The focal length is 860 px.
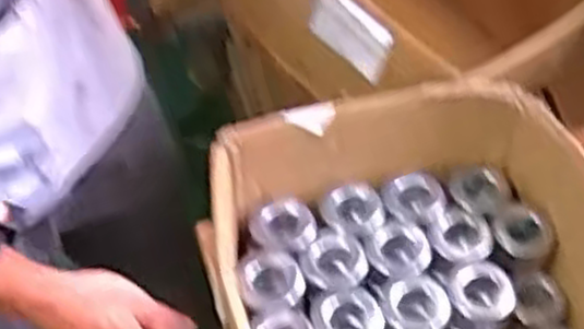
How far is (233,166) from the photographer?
782mm

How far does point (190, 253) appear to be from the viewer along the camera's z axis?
99.7 centimetres

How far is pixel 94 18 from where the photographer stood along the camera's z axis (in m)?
0.860

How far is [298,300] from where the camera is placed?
0.783 metres

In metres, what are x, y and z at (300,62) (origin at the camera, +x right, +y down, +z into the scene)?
(0.012, -0.123, 1.058)

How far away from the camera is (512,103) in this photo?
0.798 m

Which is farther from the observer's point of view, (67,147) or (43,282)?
(67,147)

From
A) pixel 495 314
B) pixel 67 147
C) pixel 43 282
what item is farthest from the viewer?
pixel 67 147

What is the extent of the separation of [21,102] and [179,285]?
304 mm

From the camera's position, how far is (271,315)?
76.4 cm

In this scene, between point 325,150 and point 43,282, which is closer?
point 43,282

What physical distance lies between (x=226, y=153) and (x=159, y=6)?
1.143m

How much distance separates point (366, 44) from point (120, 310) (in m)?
0.350

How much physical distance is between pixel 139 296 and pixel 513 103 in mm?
385

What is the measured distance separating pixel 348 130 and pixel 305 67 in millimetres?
247

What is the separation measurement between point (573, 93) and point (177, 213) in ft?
2.209

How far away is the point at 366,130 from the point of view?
82.7 centimetres

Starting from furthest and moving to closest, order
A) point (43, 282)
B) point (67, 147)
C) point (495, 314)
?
point (67, 147)
point (495, 314)
point (43, 282)

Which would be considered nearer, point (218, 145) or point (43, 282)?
point (43, 282)

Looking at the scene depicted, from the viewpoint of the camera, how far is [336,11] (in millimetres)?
854

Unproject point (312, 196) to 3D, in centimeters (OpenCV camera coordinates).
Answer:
(2.1, 3.2, 86.0)

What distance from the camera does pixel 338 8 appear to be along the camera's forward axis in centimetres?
84.6

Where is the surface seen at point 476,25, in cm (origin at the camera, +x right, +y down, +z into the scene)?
(26.9, -20.1, 124.8)
